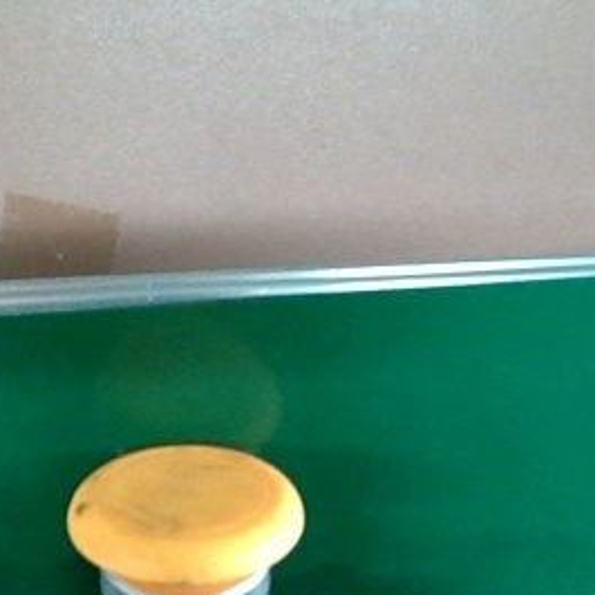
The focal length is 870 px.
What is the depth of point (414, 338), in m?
0.15
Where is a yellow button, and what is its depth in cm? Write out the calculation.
Location: (182, 522)
Opposite edges: (68, 522), (303, 522)
Apparent size = 303 - 68 = 235 px
True size ≈ 3.8 cm
Depth = focal length · true size / apparent size = 870 · 3.8 / 235 = 14.1 cm
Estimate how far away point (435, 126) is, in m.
0.22
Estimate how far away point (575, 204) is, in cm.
22.5
